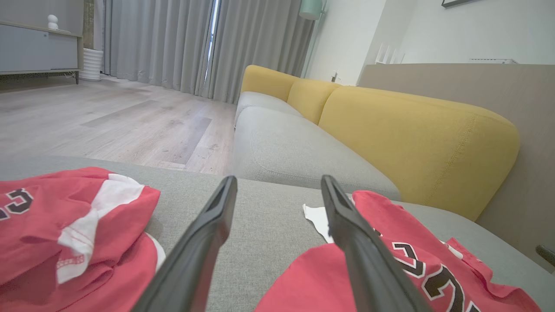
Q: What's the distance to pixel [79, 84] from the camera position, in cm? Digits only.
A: 218.8
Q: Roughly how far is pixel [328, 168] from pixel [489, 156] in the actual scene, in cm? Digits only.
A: 51.8
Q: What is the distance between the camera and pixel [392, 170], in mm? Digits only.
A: 858
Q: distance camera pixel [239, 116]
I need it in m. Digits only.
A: 1.413
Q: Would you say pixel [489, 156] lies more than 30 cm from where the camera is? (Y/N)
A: Y
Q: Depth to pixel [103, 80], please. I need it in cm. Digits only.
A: 259.6
